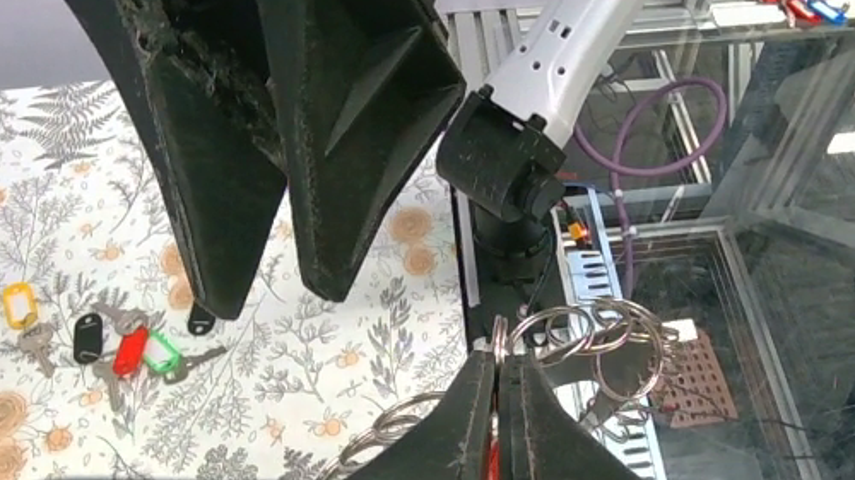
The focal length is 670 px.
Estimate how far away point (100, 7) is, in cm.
17.1
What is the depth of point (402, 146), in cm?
19.2
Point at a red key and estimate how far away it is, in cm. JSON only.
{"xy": [127, 359], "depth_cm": 53.0}
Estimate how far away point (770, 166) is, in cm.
64.7
